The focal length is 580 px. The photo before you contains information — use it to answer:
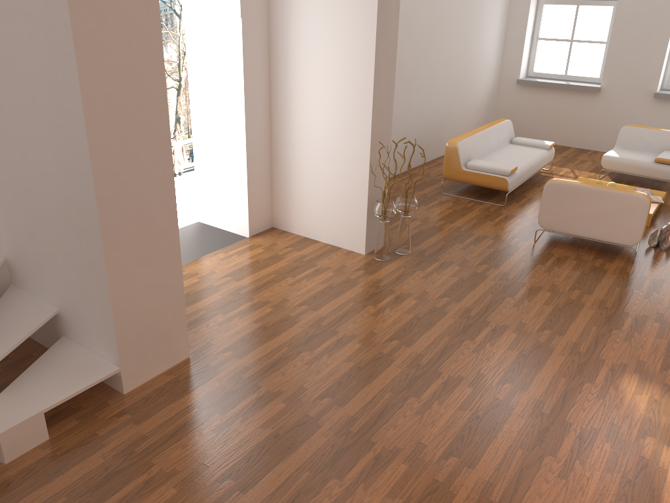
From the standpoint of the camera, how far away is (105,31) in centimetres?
273

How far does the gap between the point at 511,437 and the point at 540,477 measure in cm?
29

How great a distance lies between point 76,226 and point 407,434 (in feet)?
6.91

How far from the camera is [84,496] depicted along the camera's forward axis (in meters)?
2.70

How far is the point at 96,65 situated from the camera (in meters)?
2.74

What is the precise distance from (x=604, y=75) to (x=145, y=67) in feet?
26.9

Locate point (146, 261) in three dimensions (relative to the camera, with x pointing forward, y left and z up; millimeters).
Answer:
(3279, 1067, -57)

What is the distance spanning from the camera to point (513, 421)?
327 centimetres

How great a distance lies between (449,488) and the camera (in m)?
2.80

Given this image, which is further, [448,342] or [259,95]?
[259,95]

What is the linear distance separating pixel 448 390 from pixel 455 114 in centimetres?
626

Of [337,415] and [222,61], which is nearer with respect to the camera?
[337,415]

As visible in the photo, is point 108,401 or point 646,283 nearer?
point 108,401

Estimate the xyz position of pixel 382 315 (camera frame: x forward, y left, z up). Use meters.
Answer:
(4.33, -0.35, -0.48)

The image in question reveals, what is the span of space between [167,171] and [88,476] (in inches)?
63.7

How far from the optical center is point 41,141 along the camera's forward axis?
10.0ft

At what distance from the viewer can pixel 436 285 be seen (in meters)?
4.81

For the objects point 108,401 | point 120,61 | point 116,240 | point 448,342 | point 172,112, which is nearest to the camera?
point 120,61

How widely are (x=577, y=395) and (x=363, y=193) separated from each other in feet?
8.08

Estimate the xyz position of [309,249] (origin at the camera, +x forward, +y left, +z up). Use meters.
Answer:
(5.44, 0.24, 0.02)

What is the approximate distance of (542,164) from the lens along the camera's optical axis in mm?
7690

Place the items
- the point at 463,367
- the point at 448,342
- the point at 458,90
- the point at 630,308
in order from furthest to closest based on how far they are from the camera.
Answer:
1. the point at 458,90
2. the point at 630,308
3. the point at 448,342
4. the point at 463,367

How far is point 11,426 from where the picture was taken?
2855 mm
